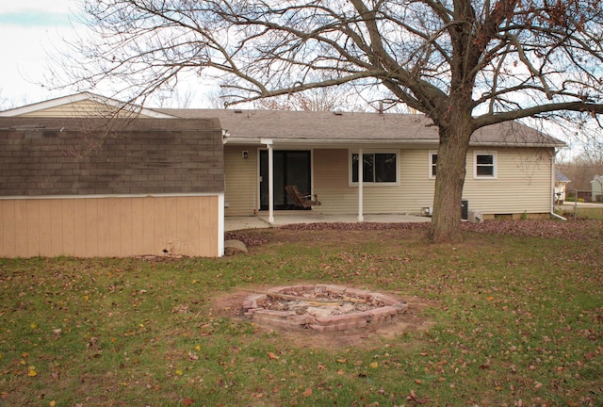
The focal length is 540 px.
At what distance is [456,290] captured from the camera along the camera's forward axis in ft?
24.4

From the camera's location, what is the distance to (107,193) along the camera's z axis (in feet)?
32.0

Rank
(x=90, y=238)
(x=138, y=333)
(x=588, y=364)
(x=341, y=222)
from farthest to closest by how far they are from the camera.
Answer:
1. (x=341, y=222)
2. (x=90, y=238)
3. (x=138, y=333)
4. (x=588, y=364)

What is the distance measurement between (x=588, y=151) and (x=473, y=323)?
7.34 m

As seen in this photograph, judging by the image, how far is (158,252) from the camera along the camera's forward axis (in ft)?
32.6

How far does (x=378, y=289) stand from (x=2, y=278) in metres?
5.45

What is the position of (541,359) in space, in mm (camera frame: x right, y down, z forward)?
(2113, 1374, 4730)

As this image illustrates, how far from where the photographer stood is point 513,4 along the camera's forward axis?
27.7 ft

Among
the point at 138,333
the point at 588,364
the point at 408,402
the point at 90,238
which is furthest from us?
the point at 90,238

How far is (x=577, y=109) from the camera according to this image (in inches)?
384

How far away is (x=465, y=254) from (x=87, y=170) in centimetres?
723

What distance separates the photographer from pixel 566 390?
13.5 ft

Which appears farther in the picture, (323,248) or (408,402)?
(323,248)

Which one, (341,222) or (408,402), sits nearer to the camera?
(408,402)

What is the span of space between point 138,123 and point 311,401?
9026mm

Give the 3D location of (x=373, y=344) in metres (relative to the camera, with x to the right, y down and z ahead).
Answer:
(0.68, 1.33, 5.08)

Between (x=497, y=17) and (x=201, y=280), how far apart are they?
6.44 m

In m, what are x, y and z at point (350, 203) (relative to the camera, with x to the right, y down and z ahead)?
(1.70, -0.02, 18.47)

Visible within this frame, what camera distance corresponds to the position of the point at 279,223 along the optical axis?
15.1 metres

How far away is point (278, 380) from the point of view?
428 cm

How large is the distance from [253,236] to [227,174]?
5.12 meters

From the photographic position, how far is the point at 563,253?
10.5m

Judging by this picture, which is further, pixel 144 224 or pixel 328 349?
pixel 144 224
